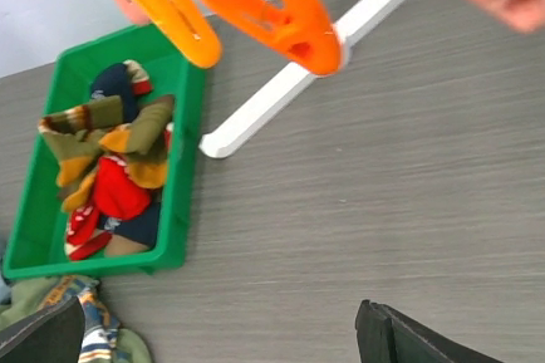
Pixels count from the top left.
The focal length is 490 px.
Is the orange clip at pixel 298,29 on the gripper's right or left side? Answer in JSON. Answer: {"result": "right"}
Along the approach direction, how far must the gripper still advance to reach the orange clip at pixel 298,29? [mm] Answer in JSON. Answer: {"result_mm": 82}
